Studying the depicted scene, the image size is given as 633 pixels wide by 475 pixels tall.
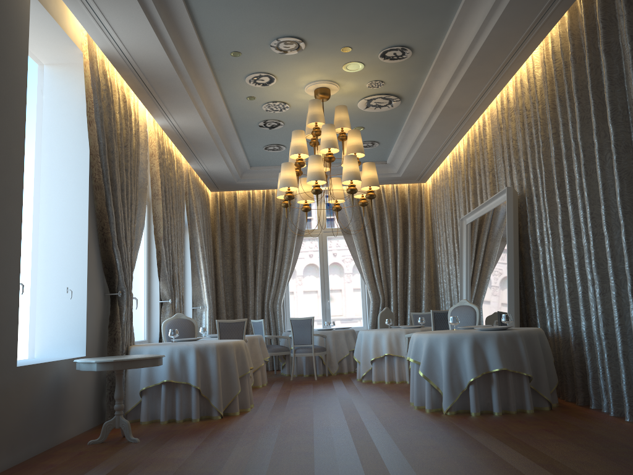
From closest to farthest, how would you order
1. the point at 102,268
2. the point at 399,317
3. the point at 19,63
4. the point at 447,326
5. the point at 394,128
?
the point at 19,63
the point at 102,268
the point at 447,326
the point at 394,128
the point at 399,317

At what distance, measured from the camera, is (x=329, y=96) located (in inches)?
306

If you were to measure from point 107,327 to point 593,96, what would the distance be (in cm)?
580

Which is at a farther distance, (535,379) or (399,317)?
(399,317)

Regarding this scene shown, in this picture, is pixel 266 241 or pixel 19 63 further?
pixel 266 241

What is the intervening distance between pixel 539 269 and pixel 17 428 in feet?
19.4

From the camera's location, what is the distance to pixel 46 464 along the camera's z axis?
4.34 metres

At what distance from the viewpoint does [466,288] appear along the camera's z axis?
8991 mm

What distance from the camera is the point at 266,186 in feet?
40.4

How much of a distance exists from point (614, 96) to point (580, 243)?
160cm

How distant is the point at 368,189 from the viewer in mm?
7597

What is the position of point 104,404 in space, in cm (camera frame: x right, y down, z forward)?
(-241, 190, 624)

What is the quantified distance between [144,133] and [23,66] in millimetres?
3191

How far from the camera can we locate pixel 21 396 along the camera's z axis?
448 centimetres

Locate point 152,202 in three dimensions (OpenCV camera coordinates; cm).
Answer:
(-252, -54, 844)

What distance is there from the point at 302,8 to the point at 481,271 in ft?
15.2

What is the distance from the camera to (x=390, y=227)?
1246cm

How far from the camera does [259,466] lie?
396 cm

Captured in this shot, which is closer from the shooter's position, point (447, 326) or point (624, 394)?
point (624, 394)

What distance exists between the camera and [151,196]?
27.7 feet

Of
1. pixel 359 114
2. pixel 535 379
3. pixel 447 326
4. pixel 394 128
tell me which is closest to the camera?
pixel 535 379

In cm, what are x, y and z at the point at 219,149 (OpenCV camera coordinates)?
(-172, -154, 966)

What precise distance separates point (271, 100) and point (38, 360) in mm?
4793
